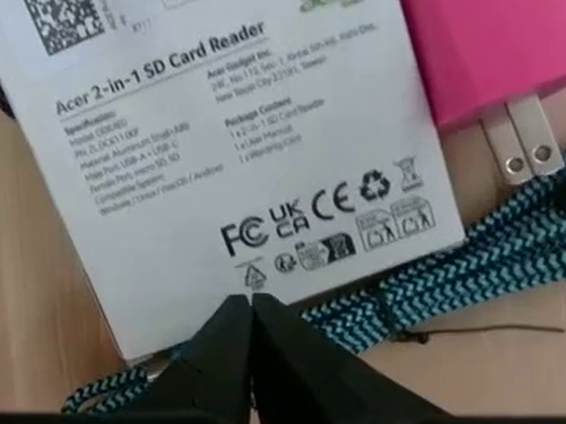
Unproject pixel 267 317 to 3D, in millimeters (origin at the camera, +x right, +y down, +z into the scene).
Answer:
(-3, 19, 91)

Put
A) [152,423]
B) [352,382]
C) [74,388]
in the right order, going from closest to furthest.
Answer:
[152,423]
[352,382]
[74,388]

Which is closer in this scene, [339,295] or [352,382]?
[352,382]

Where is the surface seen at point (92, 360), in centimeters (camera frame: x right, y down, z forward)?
(-5.0, 3.9, 12.7)

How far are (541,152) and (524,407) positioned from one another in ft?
0.204

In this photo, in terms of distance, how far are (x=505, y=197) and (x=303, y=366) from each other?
0.085 metres

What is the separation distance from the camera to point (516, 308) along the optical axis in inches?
5.31

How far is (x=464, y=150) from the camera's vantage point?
137mm

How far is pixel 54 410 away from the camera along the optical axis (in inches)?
4.94

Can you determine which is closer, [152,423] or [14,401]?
[152,423]

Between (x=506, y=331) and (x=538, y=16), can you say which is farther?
(x=506, y=331)

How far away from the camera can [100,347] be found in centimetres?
12.7

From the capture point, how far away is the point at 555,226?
13.0 cm

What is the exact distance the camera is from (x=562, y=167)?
12.9cm

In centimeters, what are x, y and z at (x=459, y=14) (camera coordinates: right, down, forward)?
(3.4, -3.8, 10.6)

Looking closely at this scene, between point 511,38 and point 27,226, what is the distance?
0.120 metres

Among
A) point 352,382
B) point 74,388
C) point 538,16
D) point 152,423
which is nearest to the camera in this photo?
point 152,423

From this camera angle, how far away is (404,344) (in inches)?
5.23

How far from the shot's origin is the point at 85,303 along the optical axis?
128mm

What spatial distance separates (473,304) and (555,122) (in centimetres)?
5.0

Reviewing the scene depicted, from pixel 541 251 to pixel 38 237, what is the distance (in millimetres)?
126

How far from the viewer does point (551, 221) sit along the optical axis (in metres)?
0.131

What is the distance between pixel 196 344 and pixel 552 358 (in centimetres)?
9.8
